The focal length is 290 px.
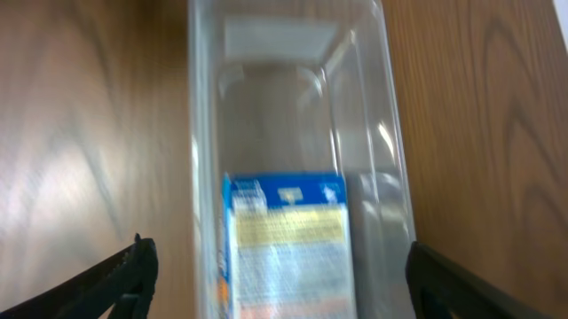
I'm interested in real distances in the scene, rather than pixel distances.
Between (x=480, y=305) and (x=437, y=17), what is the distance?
1.176 ft

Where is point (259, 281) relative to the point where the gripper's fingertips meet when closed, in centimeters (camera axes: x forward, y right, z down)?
(12.5, -1.6, 5.9)

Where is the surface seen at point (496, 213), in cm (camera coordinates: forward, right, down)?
(30.3, 22.9, 5.9)

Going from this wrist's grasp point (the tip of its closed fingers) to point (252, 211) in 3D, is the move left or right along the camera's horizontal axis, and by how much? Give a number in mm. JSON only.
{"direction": "left", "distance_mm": 22}

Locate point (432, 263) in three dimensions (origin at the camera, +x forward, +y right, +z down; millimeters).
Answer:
(80, 42, 30)

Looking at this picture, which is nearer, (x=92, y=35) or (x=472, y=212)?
(x=92, y=35)

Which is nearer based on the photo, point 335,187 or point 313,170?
point 335,187

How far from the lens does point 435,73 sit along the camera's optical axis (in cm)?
31.7

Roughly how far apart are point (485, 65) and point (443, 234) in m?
0.203

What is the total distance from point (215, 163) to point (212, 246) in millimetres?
73

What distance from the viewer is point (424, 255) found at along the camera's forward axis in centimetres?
8.4

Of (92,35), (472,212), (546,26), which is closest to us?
(92,35)

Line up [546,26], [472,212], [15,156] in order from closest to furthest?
[15,156] < [472,212] < [546,26]

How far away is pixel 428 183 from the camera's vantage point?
0.968ft

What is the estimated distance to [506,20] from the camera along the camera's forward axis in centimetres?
34.5

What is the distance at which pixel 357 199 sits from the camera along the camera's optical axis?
0.254 m

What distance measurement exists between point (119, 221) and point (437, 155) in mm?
312

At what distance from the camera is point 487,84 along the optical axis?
1.072 feet

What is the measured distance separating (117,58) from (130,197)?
0.126 meters

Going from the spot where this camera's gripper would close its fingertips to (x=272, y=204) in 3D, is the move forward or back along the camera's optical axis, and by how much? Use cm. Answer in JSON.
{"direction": "forward", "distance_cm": 13.6}

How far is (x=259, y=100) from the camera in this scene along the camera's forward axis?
0.277 m

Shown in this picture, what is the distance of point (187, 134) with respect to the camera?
0.856 feet

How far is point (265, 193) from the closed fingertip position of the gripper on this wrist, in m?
0.137

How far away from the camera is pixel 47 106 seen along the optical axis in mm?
244

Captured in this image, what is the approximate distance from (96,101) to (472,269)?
1.293 ft

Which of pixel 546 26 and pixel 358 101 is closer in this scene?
pixel 358 101

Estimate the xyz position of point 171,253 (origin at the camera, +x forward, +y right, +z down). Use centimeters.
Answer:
(24.3, -9.3, 8.1)
